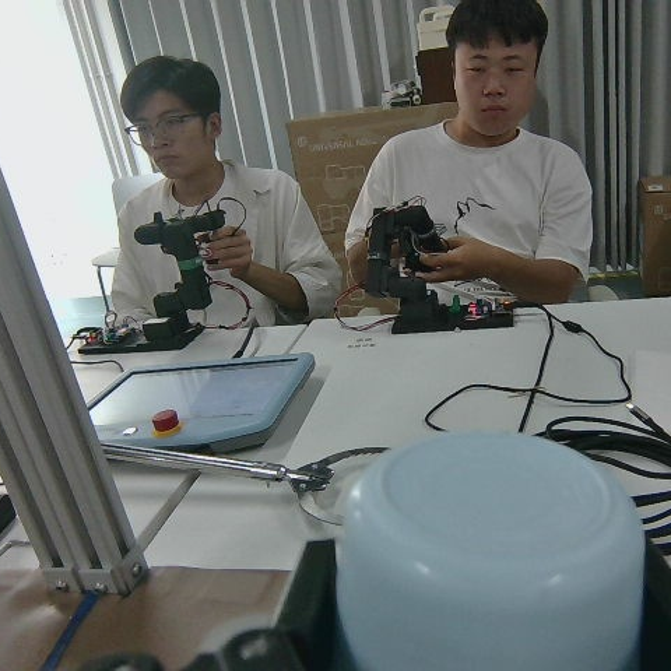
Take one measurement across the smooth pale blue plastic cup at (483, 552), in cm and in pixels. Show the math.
Actual span ≈ 5.6 cm
Opposite edges: (338, 552), (643, 552)
Span in the image = 643 - 338 = 305 px
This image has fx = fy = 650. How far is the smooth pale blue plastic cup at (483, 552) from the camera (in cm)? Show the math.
Distance = focal length × actual span / span in the image = 650 × 5.6 / 305 = 11.9 cm
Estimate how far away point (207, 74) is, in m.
1.457
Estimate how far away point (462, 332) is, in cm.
103.3
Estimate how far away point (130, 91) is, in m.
1.392
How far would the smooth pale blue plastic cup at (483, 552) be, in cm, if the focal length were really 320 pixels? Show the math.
Distance = focal length × actual span / span in the image = 320 × 5.6 / 305 = 5.9 cm
